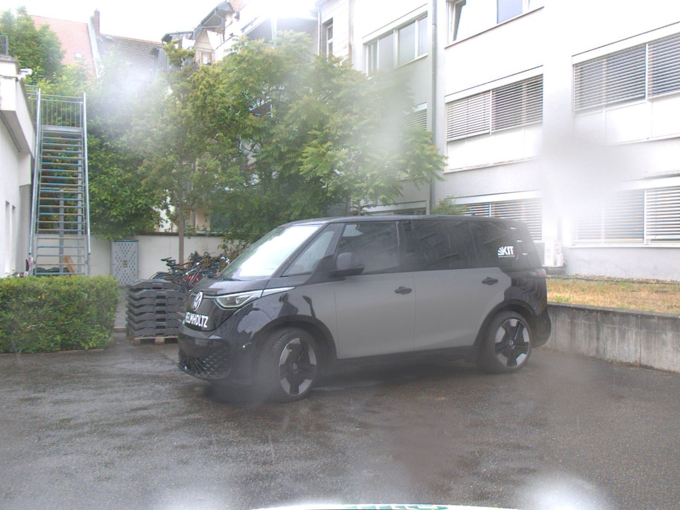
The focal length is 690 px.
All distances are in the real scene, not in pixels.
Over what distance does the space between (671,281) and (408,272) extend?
8.34 meters

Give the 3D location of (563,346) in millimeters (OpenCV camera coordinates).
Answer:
(3239, 1257, 9855)

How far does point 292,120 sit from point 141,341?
9.66 meters

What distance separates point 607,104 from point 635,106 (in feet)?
2.56

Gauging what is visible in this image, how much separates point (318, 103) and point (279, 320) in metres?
14.2

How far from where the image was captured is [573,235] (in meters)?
16.9

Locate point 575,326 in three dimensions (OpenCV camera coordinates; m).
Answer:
(3.35, 0.97, 9.70)

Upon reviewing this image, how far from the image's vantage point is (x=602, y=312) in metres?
9.26

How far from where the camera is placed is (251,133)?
19493 millimetres

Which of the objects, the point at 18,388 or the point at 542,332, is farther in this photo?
the point at 18,388

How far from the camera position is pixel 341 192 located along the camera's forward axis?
21128 mm

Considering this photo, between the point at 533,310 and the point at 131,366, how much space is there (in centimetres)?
531

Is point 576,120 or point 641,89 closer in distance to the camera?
point 641,89

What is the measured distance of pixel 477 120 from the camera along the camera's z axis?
2008cm

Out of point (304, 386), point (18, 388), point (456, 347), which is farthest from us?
point (18, 388)

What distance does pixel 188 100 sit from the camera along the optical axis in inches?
749

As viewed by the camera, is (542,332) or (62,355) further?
(62,355)

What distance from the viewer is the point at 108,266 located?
23007mm

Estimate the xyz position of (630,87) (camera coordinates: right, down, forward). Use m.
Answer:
(6.60, -3.61, 15.38)

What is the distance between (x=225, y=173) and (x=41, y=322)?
10666 mm

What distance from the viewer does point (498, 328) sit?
8333 mm

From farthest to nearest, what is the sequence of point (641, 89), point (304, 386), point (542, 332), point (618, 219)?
point (618, 219), point (641, 89), point (542, 332), point (304, 386)

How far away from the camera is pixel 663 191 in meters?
14.6
